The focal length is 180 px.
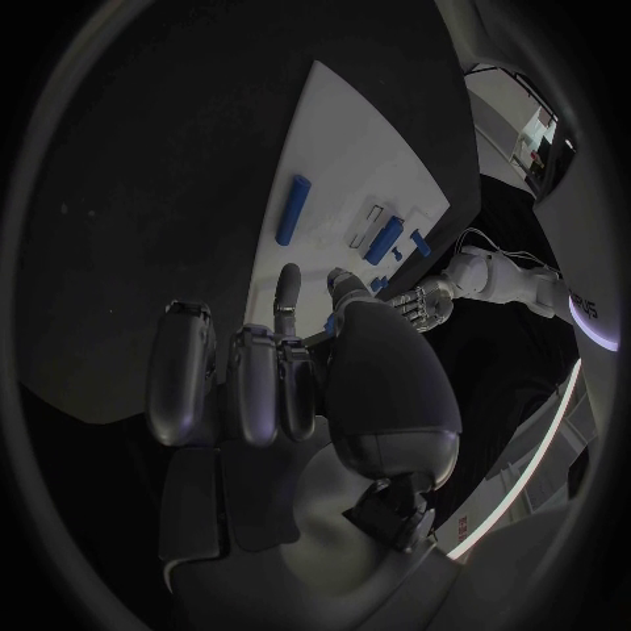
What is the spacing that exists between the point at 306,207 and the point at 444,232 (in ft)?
1.58

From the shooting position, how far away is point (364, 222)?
0.628 feet

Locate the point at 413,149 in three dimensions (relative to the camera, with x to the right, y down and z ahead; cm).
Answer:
(11.5, -14.8, 14.4)

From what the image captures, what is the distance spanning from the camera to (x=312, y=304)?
0.30 metres

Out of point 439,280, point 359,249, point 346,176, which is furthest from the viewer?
point 439,280

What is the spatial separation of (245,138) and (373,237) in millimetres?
180

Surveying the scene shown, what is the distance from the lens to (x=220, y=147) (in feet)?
0.27

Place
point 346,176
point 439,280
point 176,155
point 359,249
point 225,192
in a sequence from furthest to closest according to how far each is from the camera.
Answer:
point 439,280
point 359,249
point 346,176
point 225,192
point 176,155

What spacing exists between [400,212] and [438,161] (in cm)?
8.7

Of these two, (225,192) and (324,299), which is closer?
(225,192)

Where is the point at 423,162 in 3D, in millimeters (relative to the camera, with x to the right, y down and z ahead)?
(145, -156, 166)

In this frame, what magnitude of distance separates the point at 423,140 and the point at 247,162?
0.19 meters

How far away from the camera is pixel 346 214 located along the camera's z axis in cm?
18.2

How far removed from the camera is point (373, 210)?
18.0 cm

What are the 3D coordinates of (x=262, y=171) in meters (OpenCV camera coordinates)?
(-0.035, -0.083, 0.110)

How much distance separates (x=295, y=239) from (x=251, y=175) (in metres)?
0.07

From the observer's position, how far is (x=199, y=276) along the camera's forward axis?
0.15 m

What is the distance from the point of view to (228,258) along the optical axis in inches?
6.01

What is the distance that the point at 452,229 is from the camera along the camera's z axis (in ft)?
1.40

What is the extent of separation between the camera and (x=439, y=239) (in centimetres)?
42.7

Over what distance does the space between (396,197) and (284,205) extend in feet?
0.51

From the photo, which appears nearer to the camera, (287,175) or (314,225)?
(287,175)
